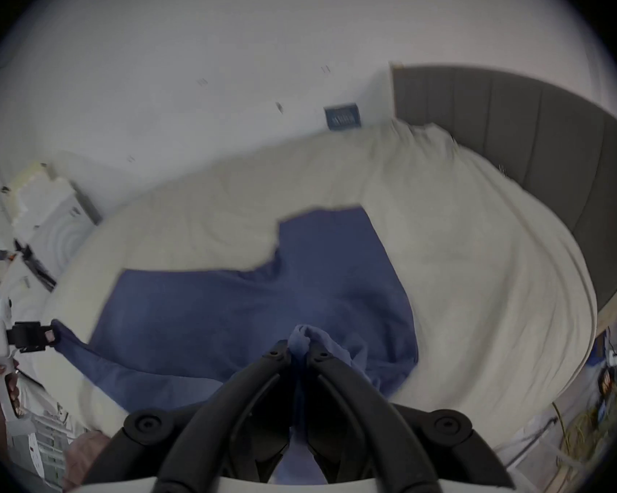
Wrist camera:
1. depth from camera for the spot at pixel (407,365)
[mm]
Close to 180 mm.
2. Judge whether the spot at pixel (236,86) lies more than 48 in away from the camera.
No
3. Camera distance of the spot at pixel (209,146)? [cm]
About 97.4 cm from the camera.
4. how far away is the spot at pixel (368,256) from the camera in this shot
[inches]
11.6 in or so.
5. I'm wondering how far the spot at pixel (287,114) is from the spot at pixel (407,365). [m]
Roughly 1.120 m in a straight line.
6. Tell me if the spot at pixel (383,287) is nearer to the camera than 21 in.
Yes
